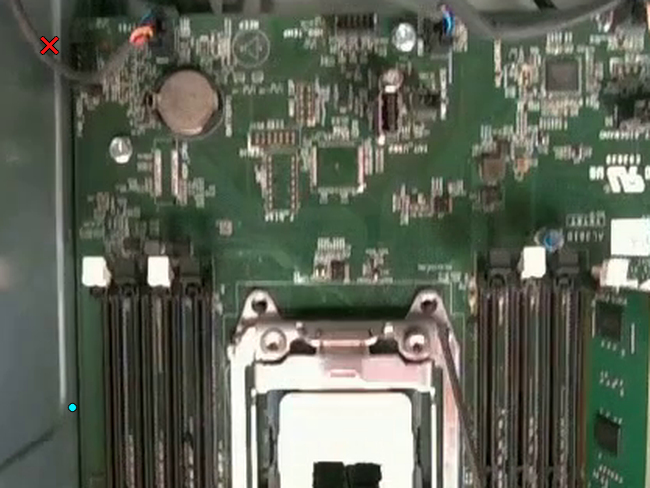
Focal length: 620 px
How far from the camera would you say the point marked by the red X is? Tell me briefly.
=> It's roughly 193 millimetres from the lens.
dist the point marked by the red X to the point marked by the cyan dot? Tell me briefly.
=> Around 118 millimetres.
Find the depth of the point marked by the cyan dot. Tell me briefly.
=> 206 millimetres.
